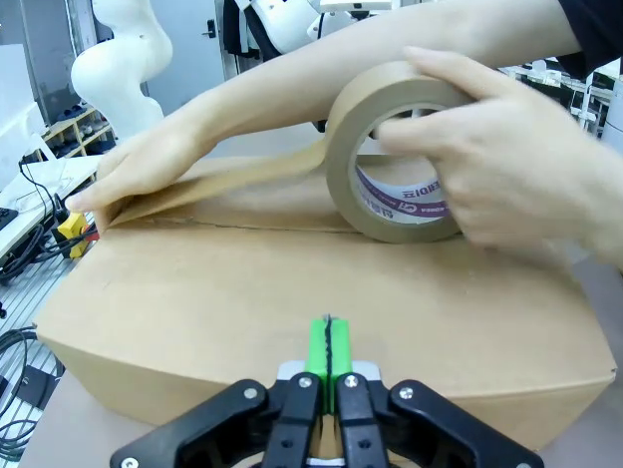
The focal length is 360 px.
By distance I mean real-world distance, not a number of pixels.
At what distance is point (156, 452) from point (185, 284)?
0.15 m

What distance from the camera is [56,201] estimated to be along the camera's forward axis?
0.66 m

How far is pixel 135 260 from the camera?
23.2 centimetres

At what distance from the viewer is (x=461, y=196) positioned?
17.1cm

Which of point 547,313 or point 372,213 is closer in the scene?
point 547,313

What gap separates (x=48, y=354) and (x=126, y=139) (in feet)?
1.40

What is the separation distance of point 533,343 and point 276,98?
0.23 metres

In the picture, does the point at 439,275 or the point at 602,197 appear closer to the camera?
the point at 602,197

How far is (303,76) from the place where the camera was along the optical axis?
24.8 cm

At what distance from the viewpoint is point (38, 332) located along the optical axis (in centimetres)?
17.9

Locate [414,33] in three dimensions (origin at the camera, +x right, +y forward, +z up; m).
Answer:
(0.080, 0.242, 0.157)

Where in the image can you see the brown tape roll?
(388, 158)

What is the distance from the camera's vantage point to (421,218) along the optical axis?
0.23 metres

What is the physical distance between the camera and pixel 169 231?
0.851ft

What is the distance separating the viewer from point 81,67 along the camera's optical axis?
0.46m

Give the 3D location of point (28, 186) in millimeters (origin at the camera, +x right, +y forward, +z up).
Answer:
(-875, 850, 153)

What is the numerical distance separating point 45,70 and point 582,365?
3.62 m

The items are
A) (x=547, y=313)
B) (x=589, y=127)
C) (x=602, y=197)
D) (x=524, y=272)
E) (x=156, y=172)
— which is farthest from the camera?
(x=589, y=127)
